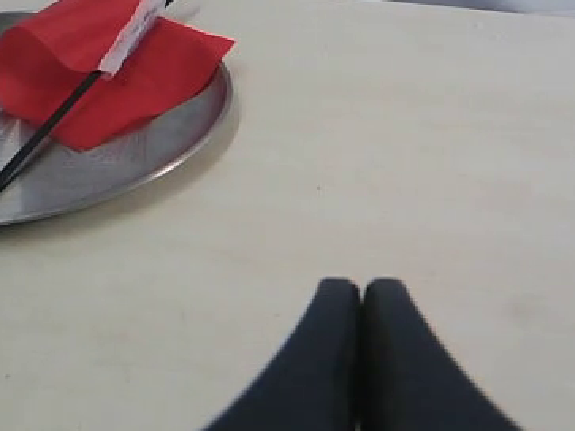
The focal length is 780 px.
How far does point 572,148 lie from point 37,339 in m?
0.328

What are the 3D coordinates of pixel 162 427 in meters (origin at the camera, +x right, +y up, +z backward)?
(-0.049, -0.082, -0.323)

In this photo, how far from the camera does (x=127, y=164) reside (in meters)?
0.460

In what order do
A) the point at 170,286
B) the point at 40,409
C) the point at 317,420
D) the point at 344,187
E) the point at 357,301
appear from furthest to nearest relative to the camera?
1. the point at 344,187
2. the point at 170,286
3. the point at 40,409
4. the point at 357,301
5. the point at 317,420

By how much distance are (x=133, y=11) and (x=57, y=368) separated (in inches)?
11.82

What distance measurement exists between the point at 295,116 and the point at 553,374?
241 mm

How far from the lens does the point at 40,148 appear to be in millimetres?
474

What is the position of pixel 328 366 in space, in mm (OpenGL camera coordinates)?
(5, -17, -90)

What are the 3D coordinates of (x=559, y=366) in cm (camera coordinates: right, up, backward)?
(12.0, -6.6, -34.6)

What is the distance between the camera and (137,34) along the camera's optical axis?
55.5cm

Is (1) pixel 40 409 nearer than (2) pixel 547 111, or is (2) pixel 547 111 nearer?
(1) pixel 40 409

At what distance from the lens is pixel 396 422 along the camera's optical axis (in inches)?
3.11

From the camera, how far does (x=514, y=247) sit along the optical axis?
40.7cm

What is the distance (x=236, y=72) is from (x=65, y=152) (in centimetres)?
14.3

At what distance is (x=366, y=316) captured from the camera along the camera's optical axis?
104mm

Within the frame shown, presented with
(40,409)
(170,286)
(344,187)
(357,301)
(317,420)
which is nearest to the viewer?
(317,420)

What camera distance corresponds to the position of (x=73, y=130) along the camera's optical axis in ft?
1.584

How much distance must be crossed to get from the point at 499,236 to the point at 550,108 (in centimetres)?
15.2

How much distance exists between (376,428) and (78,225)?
351 mm

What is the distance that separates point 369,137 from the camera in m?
0.491

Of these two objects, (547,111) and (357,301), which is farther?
(547,111)

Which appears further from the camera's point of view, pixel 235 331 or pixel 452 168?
pixel 452 168

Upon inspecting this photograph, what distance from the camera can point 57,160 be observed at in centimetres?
46.4
